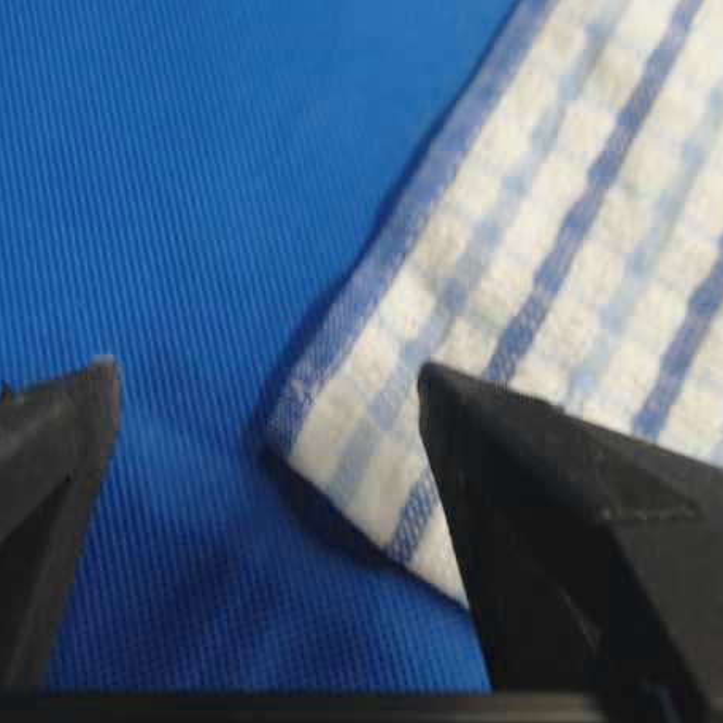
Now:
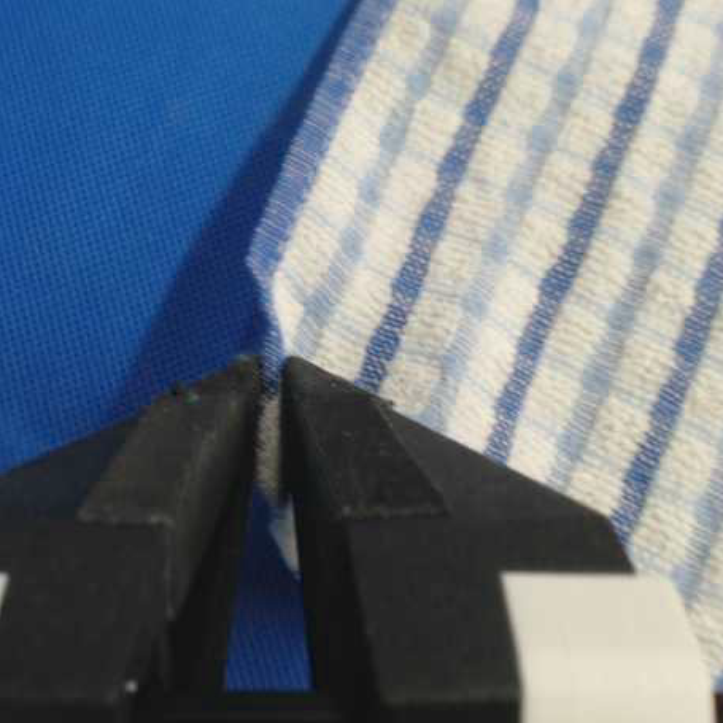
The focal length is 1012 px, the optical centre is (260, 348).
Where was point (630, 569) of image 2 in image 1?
moved
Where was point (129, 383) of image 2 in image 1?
[261, 381]
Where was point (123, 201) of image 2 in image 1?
[264, 196]
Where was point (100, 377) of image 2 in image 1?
[232, 372]
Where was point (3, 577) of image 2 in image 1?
moved
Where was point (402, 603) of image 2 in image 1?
on the gripper
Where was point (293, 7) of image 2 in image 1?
[446, 18]
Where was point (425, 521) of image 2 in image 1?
on the gripper
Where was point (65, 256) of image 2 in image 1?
[203, 247]
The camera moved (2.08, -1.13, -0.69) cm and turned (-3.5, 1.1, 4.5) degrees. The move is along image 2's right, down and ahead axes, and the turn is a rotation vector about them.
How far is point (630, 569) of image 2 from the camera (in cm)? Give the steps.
Match in image 1: it moved, so can't triangulate
Depth ≈ 9.0 cm
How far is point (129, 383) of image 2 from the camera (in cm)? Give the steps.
Match in image 1: (261, 381)
Lens distortion: small
Corrected for the turn = (261, 381) rotated by (3.5, -1.1, -4.5) degrees = (242, 320)
Shift in x = 242 - 129 = 113 px
Pixels from centre = 242 - 260 = -18 px
Depth = (focal length * move right - pixels from centre * move ahead) / shift = (1012 * 2.08 - (-18) * (-0.69)) / 113 = (2104.96 - 12.42) / 113 = 2092.54 / 113 = 18.5 cm
